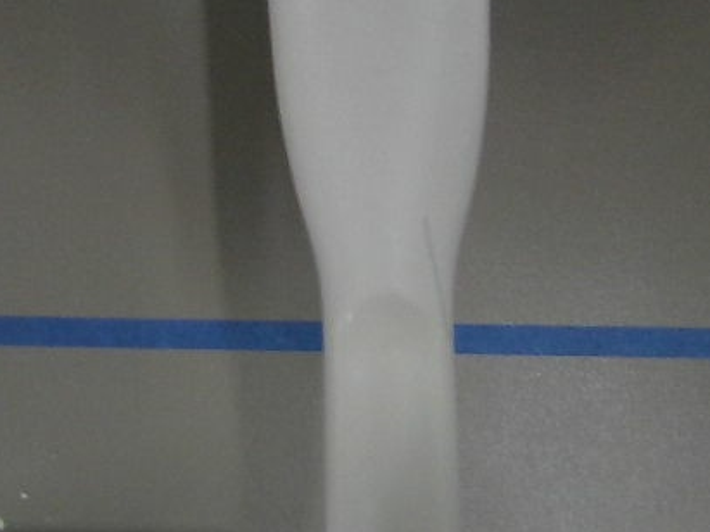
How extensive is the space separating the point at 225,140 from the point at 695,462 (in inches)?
7.00

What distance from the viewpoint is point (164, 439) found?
25.8cm

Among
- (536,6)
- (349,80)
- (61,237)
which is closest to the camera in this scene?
(349,80)

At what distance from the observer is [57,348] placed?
24.8 centimetres

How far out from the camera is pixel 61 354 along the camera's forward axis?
0.249 meters

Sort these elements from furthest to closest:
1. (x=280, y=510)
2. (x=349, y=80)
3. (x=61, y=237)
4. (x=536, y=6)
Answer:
(x=280, y=510)
(x=61, y=237)
(x=536, y=6)
(x=349, y=80)

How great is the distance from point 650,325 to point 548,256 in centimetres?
3.8

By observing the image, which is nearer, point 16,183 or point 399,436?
point 399,436

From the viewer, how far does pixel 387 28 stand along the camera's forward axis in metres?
0.128

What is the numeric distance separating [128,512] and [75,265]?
0.087m

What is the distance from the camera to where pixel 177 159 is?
9.01 inches

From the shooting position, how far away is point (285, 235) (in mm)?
236

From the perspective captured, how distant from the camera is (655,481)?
0.860 ft

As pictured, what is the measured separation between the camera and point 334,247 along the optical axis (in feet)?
0.441

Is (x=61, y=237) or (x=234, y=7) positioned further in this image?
(x=61, y=237)

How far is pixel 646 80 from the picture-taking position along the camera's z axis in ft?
0.724

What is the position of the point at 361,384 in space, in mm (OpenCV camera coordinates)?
(1, 20, 134)

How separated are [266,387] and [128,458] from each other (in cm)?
5.3

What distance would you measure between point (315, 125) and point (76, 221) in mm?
128

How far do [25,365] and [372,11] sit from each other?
0.178m

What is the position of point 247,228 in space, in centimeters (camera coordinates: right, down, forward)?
(-3.2, -1.1, 23.6)

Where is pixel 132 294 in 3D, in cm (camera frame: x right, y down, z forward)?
(-6.8, 0.9, 24.3)

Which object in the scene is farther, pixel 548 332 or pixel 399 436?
pixel 548 332
